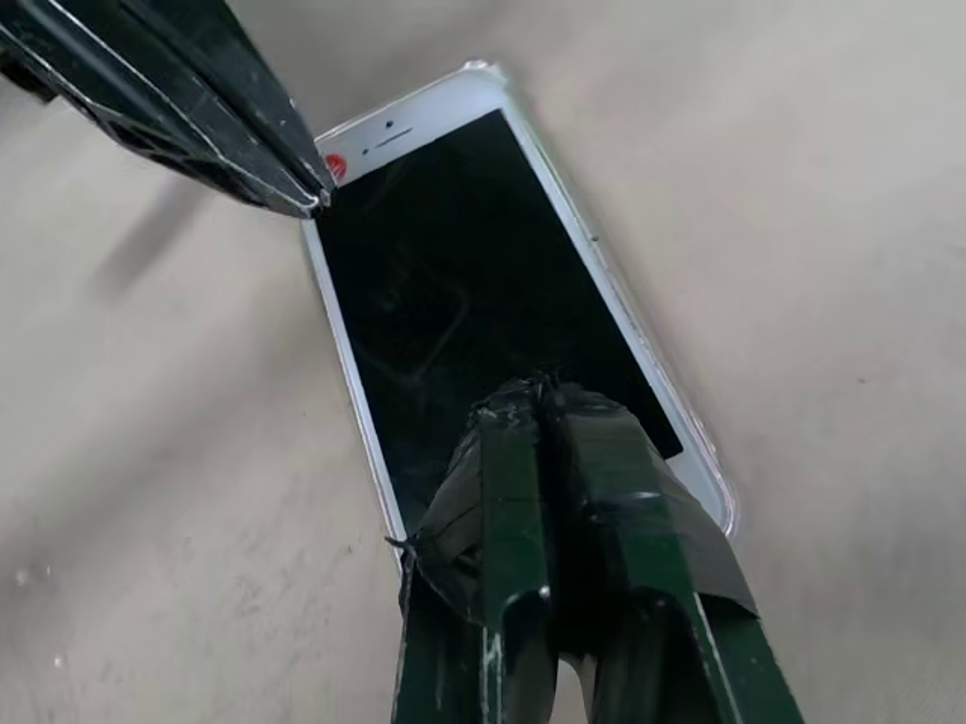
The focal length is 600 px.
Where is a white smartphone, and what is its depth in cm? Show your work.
Pixel: (461, 267)
Edge pixels: (358, 415), (618, 289)
Apparent size = √((618 − 358)² + (415 − 289)²) = 289 px
True size ≈ 6.3 cm
Distance from the camera = focal length × true size ÷ apparent size = 600 × 6.3 ÷ 289 = 13.1 cm
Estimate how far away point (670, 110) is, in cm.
13.6
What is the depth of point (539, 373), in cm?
12.3
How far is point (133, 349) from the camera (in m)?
0.161
